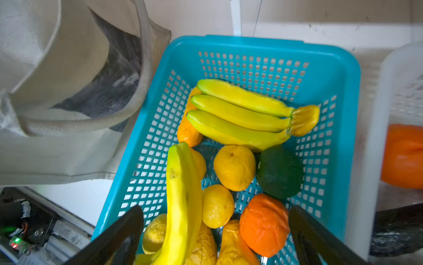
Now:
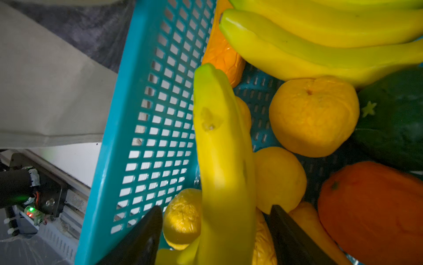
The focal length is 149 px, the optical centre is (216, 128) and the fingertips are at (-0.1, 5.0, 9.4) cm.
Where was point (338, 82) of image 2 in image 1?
[244, 151]
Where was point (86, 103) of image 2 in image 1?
[98, 153]
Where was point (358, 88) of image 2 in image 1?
[258, 152]
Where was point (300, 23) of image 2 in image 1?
[230, 117]
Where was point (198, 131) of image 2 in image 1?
[167, 178]
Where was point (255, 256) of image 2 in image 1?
[201, 255]
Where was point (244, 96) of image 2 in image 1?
[205, 149]
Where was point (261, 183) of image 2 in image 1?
[205, 207]
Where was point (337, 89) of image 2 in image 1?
[242, 155]
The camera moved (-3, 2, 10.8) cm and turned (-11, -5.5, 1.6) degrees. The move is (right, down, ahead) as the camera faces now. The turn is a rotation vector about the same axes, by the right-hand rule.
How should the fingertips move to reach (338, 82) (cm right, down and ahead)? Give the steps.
In image 1: (244, 151)
Lens distortion: small
Corrected for the turn = (244, 151) rotated by (11, 5.5, -1.6) degrees = (259, 121)
Shift in x = 259 - 338 = -79 px
Pixels from centre = 259 - 216 = 43 px
Depth = (focal length × move right - pixels from centre × move ahead) / shift = (149 × (-3) - 43 × 10.8) / (-79) = (-447 - 464.4) / (-79) = -911.4 / (-79) = 11.5 cm
Right of the camera ≈ 9.5 cm
Down from the camera ≈ -3.4 cm
From the fingertips = (right, down, depth) - fingertips = (9.5, -3.4, 11.5) - (-0.1, 5.0, 9.4) = (9.6, -8.4, 2.1) cm
Between the fingers? no
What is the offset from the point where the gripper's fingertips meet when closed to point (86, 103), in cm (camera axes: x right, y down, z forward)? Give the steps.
In image 1: (98, 153)
Lens distortion: small
Corrected for the turn = (98, 153) rotated by (11, 5.5, -1.6) degrees = (121, 126)
Shift in x = 121 - 86 = 35 px
Pixels from centre = 121 - 216 = -95 px
Depth = (focal length × move right - pixels from centre × move ahead) / shift = (149 × (-3) - (-95) × 10.8) / 35 = (-447 - (-1026)) / 35 = 579 / 35 = 16.5 cm
Right of the camera ≈ -14.5 cm
Down from the camera ≈ -2.7 cm
From the fingertips = (right, down, depth) - fingertips = (-14.5, -2.7, 16.5) - (-0.1, 5.0, 9.4) = (-14.4, -7.7, 7.1) cm
Between the fingers? no
